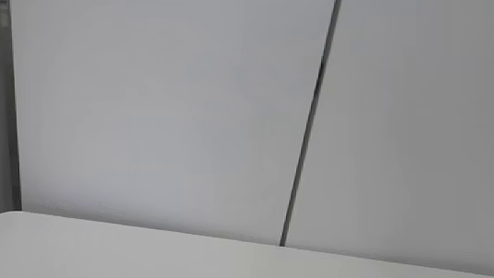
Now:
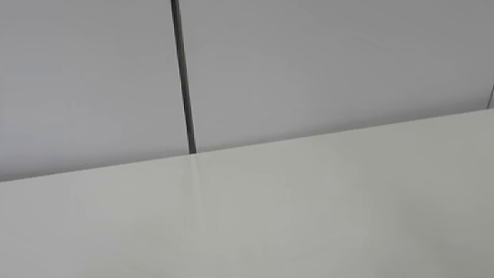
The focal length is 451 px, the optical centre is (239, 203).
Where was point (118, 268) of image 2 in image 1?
out of view
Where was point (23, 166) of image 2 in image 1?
[162, 213]
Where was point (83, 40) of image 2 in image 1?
[239, 143]
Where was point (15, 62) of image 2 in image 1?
[189, 145]
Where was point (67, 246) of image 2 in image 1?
out of view
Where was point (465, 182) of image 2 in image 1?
out of view
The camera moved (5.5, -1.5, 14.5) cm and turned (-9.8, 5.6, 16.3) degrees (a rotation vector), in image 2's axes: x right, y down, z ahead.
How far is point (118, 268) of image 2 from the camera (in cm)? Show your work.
Match in image 1: out of view, so can't triangulate
Estimated depth: about 39.2 cm
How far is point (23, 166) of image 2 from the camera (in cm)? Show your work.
Match in image 1: (162, 213)
Lens distortion: small
With the camera's turn undone = (162, 213) rotated by (9.8, -5.6, -16.3) degrees = (111, 164)
Parallax in x = 111 - 23 = 88 px
Pixels from centre = 111 - 239 = -128 px
Depth = (focal length * move right - pixels from centre * move ahead) / parallax = (451 * 5.5 - (-128) * 14.5) / 88 = (2480.5 - (-1856)) / 88 = 4336.5 / 88 = 49.3 cm
